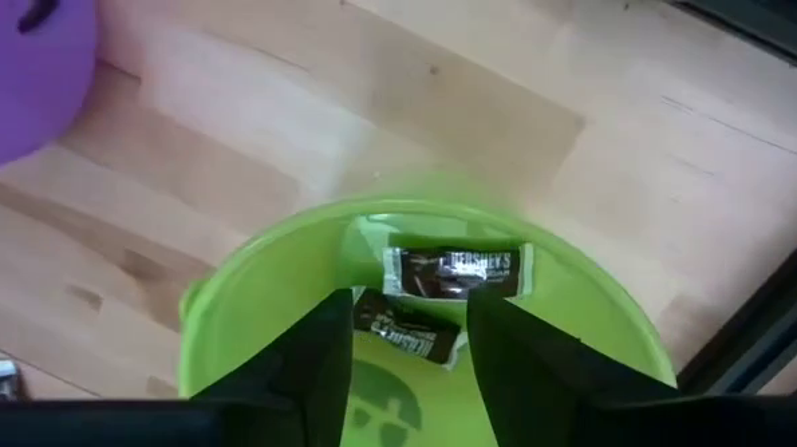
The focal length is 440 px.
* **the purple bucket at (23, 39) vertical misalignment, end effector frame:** 6.9 centimetres up
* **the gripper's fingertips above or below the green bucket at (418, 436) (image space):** Above
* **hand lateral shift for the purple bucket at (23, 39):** 14.3 centimetres left
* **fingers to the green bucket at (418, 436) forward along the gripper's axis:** 6.7 centimetres
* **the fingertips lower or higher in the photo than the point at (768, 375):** Higher
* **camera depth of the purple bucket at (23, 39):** 16.1 centimetres
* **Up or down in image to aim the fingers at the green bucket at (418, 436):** Down
